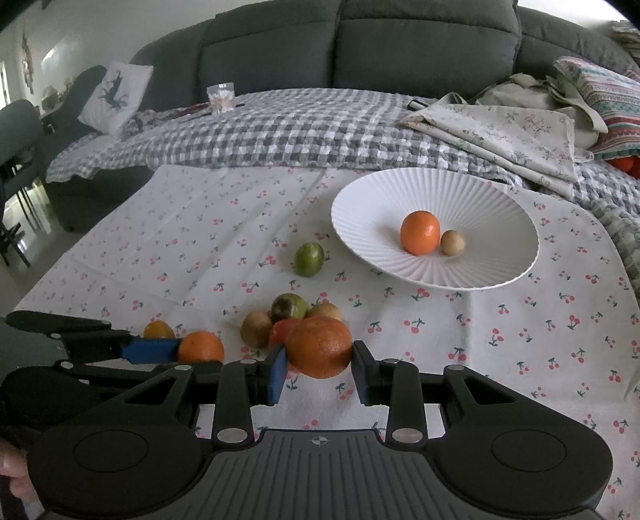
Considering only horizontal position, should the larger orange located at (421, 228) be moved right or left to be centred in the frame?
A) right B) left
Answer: B)
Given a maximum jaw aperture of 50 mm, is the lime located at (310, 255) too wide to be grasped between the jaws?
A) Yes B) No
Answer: B)
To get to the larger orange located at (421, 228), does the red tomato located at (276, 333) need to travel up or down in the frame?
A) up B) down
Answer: A)
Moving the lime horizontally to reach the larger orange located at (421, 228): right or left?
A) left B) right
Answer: B)
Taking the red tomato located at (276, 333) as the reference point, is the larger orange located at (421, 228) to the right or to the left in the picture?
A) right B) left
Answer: A)
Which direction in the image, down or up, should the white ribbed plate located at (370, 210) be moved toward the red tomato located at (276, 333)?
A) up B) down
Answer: B)
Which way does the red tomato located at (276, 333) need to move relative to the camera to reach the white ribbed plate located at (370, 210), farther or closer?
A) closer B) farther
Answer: B)
